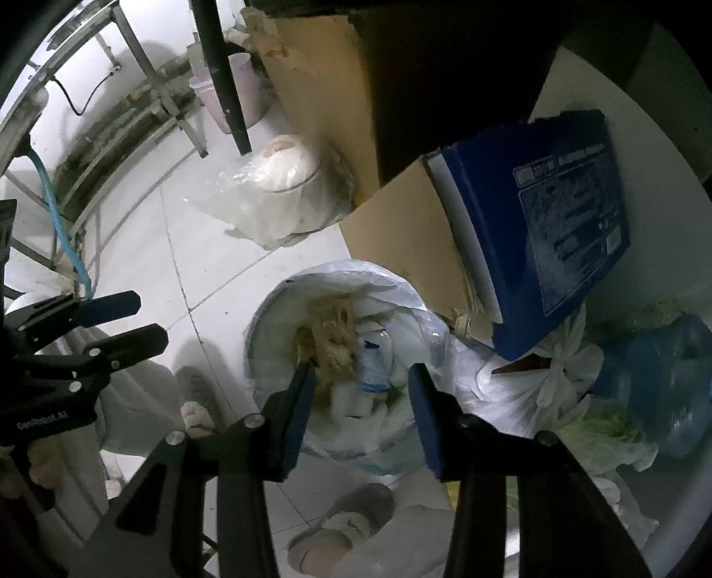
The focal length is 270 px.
Figure out the depth difference between point <214, 207> and the closer point <514, 431>
Use millimetres.

Point <214, 207> sits 203 mm further back.

What depth would a depth sensor at the camera report for point <350, 489>, in millimetres?

About 465 mm from the camera.

Give me the depth of point <430, 423>. Use millimetres.

Looks like 82 mm.

What is the depth value of point <287, 497>, in millimetres?

466 mm, roughly.

Depth of point <550, 383> from the viewer, in millimetres?

Estimated at 250 mm.

What's the depth to point <264, 198>, in millimetres?

That's 483 mm.

Kindly provide the distance between point <264, 198> and point <214, 207>. Use millimetres.

roughly 115 mm

